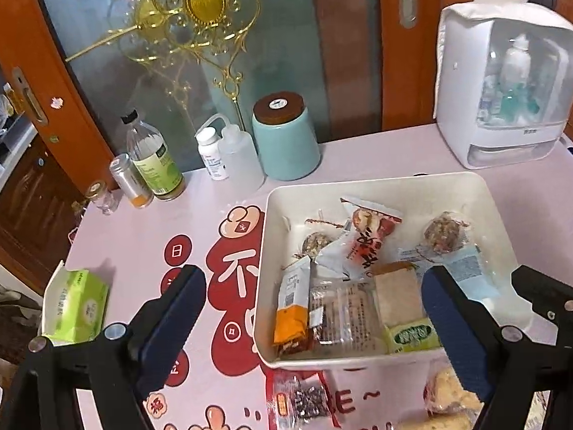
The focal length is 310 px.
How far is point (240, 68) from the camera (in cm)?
53.0
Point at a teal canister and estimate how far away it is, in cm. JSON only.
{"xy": [288, 147], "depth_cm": 51.7}
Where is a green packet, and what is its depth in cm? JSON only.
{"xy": [75, 298], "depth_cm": 36.1}
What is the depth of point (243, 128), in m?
0.605
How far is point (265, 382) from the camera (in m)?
0.325
